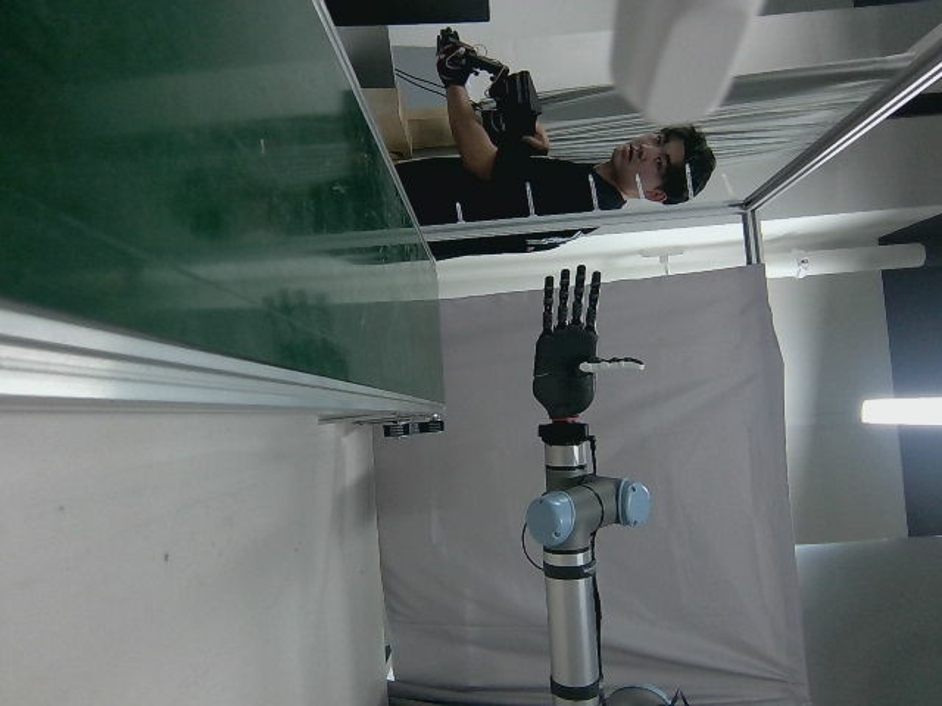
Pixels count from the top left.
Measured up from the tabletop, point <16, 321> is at 0 in.
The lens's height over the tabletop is 4 in.
